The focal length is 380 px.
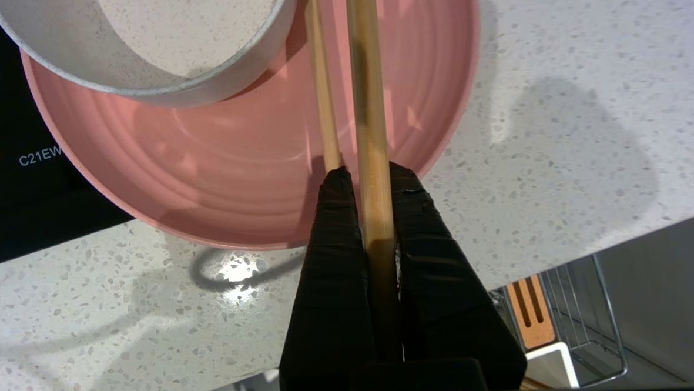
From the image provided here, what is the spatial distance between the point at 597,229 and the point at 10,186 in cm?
29.7

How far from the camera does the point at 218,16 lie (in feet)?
0.62

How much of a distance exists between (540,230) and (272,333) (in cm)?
14.7

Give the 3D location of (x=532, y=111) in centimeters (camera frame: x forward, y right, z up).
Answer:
(19.6, 9.4, 4.3)

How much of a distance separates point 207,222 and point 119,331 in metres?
0.08

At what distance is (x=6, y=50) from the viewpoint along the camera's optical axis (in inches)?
7.27

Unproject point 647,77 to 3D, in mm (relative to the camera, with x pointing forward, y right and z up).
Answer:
(198, 154, 60)

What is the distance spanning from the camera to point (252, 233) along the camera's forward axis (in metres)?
0.18

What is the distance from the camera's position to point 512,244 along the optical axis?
195 millimetres

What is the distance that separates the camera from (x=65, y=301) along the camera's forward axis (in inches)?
7.55

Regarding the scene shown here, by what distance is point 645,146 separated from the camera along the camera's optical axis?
198 mm

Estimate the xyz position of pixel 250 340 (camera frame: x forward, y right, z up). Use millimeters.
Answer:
(194, -50, -74)

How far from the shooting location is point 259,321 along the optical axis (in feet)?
0.64

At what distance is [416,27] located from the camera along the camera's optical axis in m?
0.19

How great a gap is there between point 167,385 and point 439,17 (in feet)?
0.76

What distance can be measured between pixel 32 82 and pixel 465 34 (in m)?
0.19

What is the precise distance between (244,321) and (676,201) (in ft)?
0.76

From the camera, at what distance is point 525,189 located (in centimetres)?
19.6
